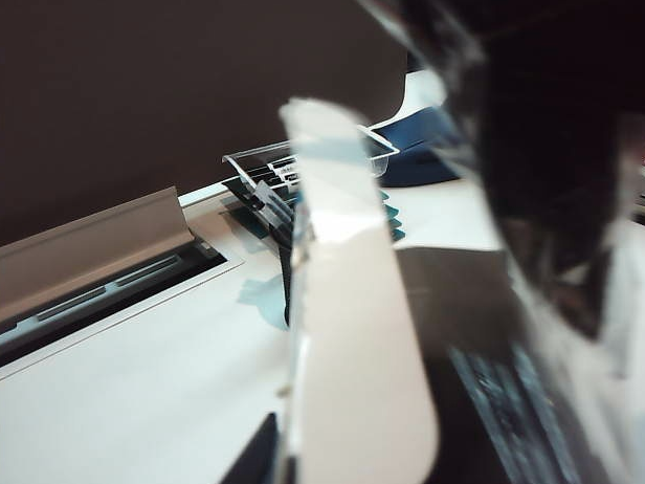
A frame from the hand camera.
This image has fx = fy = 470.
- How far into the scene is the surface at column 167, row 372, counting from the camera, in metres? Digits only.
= 0.392
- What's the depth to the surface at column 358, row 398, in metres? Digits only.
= 0.067
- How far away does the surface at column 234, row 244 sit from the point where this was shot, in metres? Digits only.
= 0.541
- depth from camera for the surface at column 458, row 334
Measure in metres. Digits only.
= 0.200
